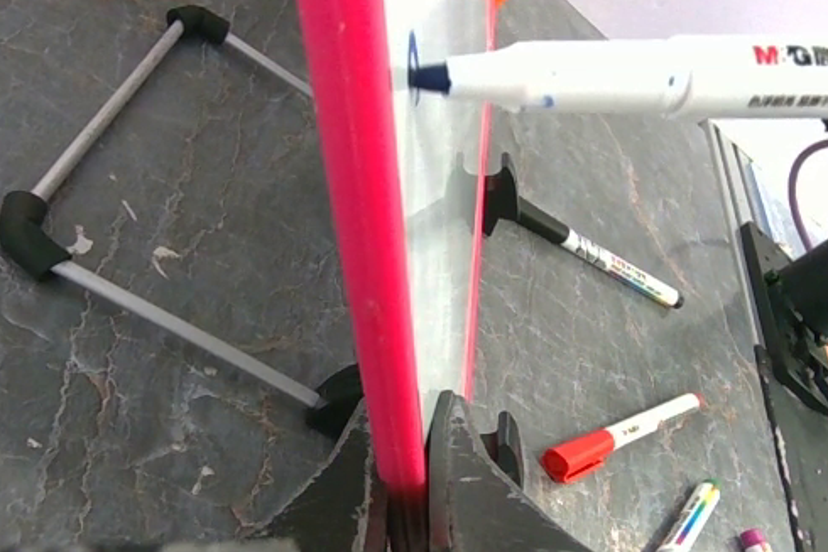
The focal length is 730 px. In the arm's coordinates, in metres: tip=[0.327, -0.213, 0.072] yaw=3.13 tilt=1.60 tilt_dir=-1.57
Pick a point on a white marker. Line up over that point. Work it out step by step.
White marker: pixel (702, 78)
Spot straight below the gripper: (412, 408)
Error right in the picture ≈ -0.013 m, ignoring height (the point only appears right of the landing spot because of the viewpoint)
Error up in the picture ≈ -0.005 m, ignoring height (the point only appears above the landing spot because of the viewpoint)
Picture right, in the arm's axes = (cos(yaw), sin(yaw)) = (cos(3.13), sin(3.13)) = (-1.000, 0.012)
Picture up, in the arm's axes = (-sin(yaw), cos(yaw)) = (-0.012, -1.000)
Move = error right × picture right + error up × picture up = -0.013 × (-1.000, 0.012) + (-0.005) × (-0.012, -1.000) = (0.013, 0.005) m
Target = tip + move = (0.327, -0.213) + (0.013, 0.005) = (0.340, -0.208) m
Length of the move = √(0.013² + 0.005²) = 0.014 m
Lined up already (within 0.02 m)? 0.014 < 0.02, so yes
